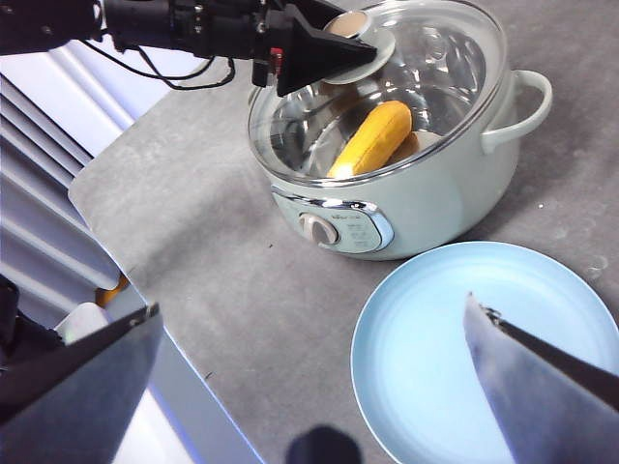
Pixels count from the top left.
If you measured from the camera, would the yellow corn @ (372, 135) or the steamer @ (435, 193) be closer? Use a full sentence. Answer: Looking at the yellow corn @ (372, 135) and the steamer @ (435, 193), the camera sits closer to the steamer.
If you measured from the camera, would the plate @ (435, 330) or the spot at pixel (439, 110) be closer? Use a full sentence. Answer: Looking at the plate @ (435, 330) and the spot at pixel (439, 110), the camera sits closer to the plate @ (435, 330).
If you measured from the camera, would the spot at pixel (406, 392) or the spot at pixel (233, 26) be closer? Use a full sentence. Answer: Looking at the spot at pixel (406, 392) and the spot at pixel (233, 26), the camera sits closer to the spot at pixel (406, 392).
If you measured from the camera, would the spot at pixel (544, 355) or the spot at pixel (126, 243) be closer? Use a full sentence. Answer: Looking at the spot at pixel (544, 355) and the spot at pixel (126, 243), the camera sits closer to the spot at pixel (544, 355).
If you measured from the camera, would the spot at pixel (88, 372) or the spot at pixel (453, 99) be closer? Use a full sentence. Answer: Looking at the spot at pixel (88, 372) and the spot at pixel (453, 99), the camera sits closer to the spot at pixel (88, 372).
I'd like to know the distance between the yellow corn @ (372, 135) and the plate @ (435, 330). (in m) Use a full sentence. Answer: The straight-line distance between the yellow corn @ (372, 135) and the plate @ (435, 330) is 0.195 m.
